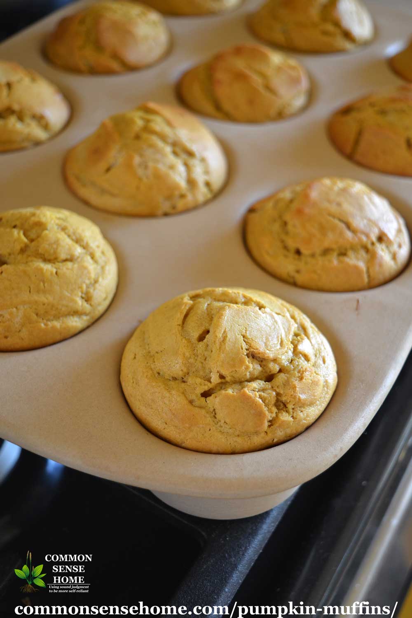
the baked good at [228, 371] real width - 2.8 inches
